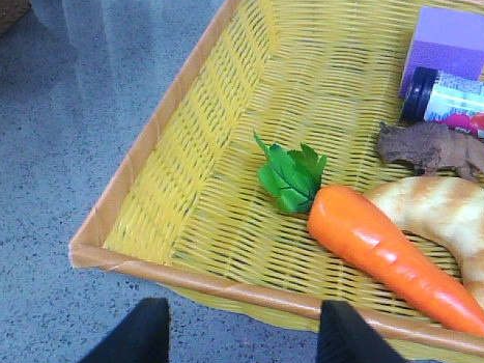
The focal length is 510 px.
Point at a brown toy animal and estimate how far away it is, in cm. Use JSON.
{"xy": [428, 145], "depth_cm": 38.4}
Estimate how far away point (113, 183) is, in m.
0.274
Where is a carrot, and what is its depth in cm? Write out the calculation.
Pixel: (347, 224)
Opposite edges: (352, 264), (392, 222)
Apparent size = √((392 − 352)² + (264 − 222)²) = 58 px
Real size ≈ 3.7 cm
Depth = focal length × real size ÷ apparent size = 510 × 3.7 ÷ 58 = 32.5 cm
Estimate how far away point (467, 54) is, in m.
0.416
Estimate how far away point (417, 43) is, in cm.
42.5
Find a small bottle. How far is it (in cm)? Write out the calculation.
Pixel: (474, 107)
Opposite edges: (451, 128), (464, 79)
Apparent size = √((464 − 451)² + (128 − 79)²) = 51 px
Real size ≈ 4.0 cm
Depth = focal length × real size ÷ apparent size = 510 × 4.0 ÷ 51 = 40.0 cm
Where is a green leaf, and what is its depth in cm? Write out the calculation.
Pixel: (290, 176)
Opposite edges: (259, 170), (320, 184)
Apparent size = √((320 − 259)² + (184 − 170)²) = 63 px
Real size ≈ 4.2 cm
Depth = focal length × real size ÷ apparent size = 510 × 4.2 ÷ 63 = 34.0 cm
